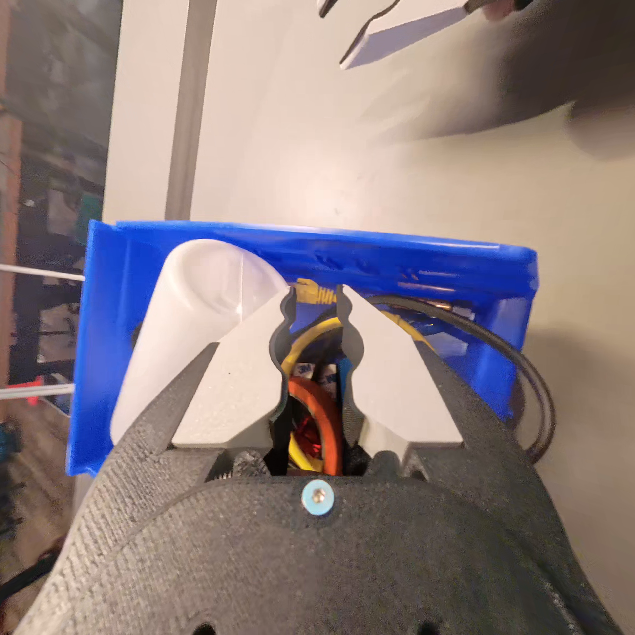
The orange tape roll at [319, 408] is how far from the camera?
Looks like 18.4 centimeters.
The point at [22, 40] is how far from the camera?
Looks like 107.0 centimeters.
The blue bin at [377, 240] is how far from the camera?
Looks like 10.8 centimeters.
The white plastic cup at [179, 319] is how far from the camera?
Looks like 12.6 centimeters.
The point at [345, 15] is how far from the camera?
Looks like 22.1 centimeters.
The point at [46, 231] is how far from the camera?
Looks like 117.6 centimeters.
